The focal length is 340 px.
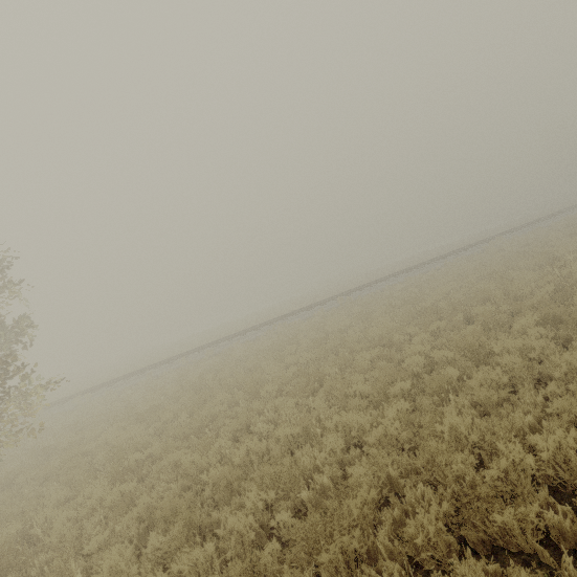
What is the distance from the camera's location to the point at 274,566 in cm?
416

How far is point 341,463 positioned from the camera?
5.99 meters

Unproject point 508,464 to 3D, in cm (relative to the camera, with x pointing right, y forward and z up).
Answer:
(261, 409, -209)

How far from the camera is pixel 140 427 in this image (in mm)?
11418

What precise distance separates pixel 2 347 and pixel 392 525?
13.4 metres

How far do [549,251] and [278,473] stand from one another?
1736 centimetres

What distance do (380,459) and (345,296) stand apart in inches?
840

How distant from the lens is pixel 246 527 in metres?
4.72

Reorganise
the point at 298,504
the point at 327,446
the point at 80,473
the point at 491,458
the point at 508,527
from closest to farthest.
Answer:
the point at 508,527 < the point at 491,458 < the point at 298,504 < the point at 327,446 < the point at 80,473

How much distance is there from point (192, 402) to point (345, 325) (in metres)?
7.62

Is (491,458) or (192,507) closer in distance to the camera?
(491,458)

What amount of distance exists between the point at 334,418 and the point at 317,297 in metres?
29.5

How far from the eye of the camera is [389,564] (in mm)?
3714

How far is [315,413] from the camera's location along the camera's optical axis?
7932 millimetres

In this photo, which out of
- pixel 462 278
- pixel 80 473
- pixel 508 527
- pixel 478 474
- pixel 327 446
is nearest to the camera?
pixel 508 527

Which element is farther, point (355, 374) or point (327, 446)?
point (355, 374)

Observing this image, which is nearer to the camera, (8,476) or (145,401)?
(8,476)

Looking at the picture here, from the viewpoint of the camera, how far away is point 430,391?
264 inches

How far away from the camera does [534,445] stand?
15.2 ft
